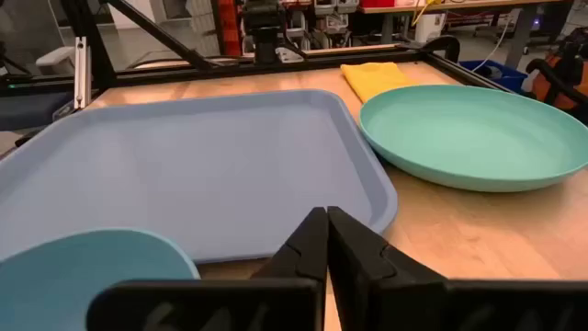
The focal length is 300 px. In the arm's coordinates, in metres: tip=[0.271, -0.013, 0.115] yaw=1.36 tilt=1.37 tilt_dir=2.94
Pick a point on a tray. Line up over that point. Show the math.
Tray: pixel (207, 171)
Spot straight below the gripper: below the picture
Gap right in the picture ≈ -0.126 m
Gap up in the picture ≈ 0.222 m
Picture right, in the arm's axes = (cos(yaw), sin(yaw)) = (cos(1.36), sin(1.36)) = (0.209, 0.978)
Picture up, in the arm's axes = (-sin(yaw), cos(yaw)) = (-0.978, 0.209)
Move = gap right × picture right + gap up × picture up = -0.126 × (0.209, 0.978) + 0.222 × (-0.978, 0.209) = (-0.243, -0.077) m
Target = tip + move = (0.271, -0.013) + (-0.243, -0.077) = (0.028, -0.090) m
Length of the move = √((-0.243)² + (-0.077)²) = 0.255 m
Already lined up (within 0.02 m)? 0.255 ≥ 0.02, so no
